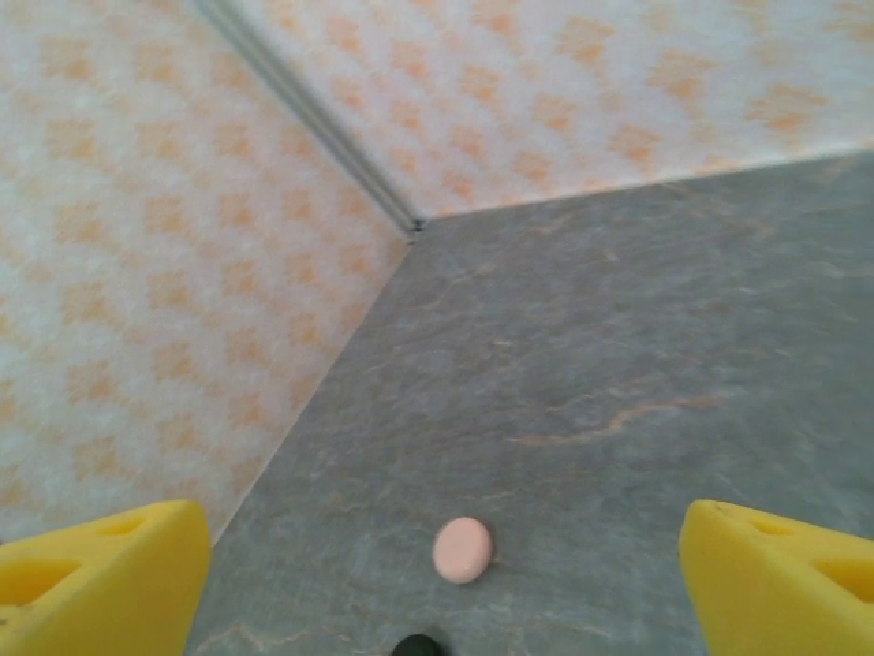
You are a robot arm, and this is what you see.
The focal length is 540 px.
Prompt: Planning a pinch grasp: is the pink puck near (462, 545) narrower than the 8 centimeters finger gap?
Response: Yes.

Prompt: What's the camera depth reading for the pink puck near (462, 545)?
Response: 41.1 centimeters.

